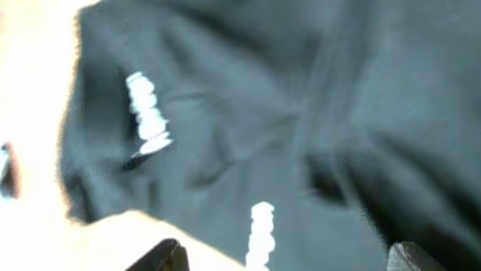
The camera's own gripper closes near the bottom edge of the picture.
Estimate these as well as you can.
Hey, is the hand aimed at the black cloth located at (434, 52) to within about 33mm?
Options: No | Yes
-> No
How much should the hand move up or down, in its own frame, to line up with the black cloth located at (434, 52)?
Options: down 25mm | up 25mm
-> up 25mm
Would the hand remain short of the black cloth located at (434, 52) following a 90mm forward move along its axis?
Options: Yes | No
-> No
